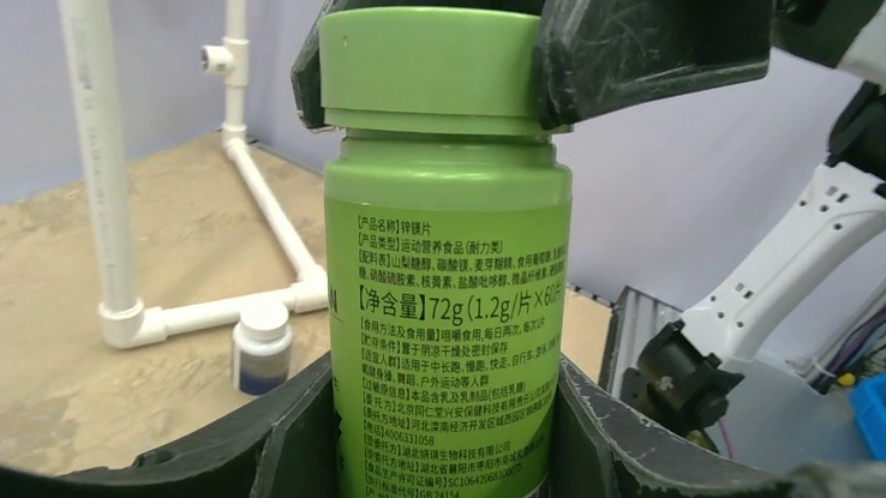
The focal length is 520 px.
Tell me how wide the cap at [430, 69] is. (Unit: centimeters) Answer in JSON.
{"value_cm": 1.8}
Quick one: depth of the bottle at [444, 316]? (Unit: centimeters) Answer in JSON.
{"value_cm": 8.7}
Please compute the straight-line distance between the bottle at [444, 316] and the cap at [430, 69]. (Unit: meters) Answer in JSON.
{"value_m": 0.039}
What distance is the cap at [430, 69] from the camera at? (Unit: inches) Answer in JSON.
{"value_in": 3.1}
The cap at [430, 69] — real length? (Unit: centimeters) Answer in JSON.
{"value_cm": 3.6}
